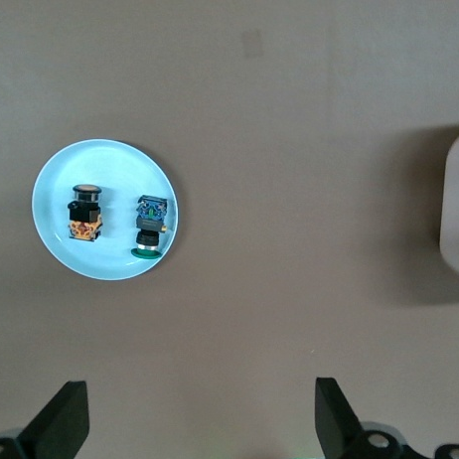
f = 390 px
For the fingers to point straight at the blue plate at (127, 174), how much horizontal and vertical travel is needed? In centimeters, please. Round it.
left 12 centimetres and up 12 centimetres

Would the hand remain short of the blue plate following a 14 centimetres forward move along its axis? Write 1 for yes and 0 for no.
1

